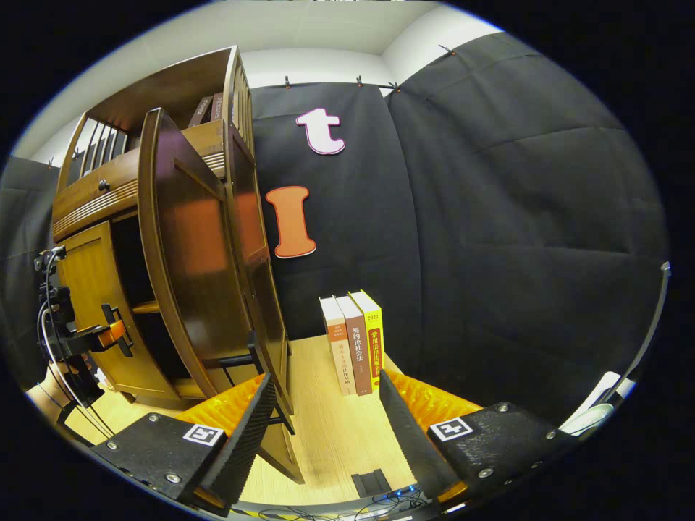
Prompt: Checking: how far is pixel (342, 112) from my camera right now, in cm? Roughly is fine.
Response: ~89 cm

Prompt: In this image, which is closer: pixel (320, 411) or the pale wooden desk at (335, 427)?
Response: the pale wooden desk at (335, 427)

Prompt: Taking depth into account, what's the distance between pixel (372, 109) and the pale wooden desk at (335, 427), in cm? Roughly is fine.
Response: ~140 cm

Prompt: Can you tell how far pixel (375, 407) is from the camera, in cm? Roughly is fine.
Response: ~46 cm

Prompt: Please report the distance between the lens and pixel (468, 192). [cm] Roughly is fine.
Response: ~76 cm

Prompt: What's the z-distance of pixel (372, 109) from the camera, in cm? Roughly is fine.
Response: ~93 cm

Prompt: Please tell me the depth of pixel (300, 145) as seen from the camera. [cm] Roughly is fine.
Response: ~85 cm

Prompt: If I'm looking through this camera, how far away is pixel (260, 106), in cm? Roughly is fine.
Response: ~77 cm

